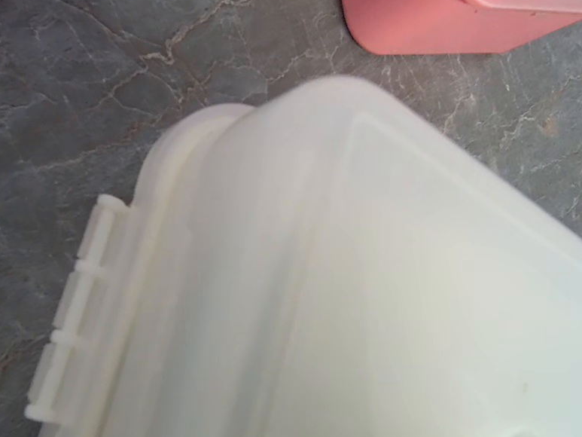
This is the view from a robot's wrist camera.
From where this photo was taken, how far away is the surface at (546,14)? 10 inches
If I'm looking through this camera, how far away is the surface at (25,233)? 7 inches
Find the depth of the surface at (535,434). 4 inches
Distance of the surface at (157,117) from the lens? 8 inches
The surface at (25,233) to the surface at (272,273), how far? 5 inches
Range to the surface at (272,273)? 3 inches
The surface at (313,291): more than 2 inches from the lens or not? Yes
From the camera, how far is the surface at (336,281)? 3 inches
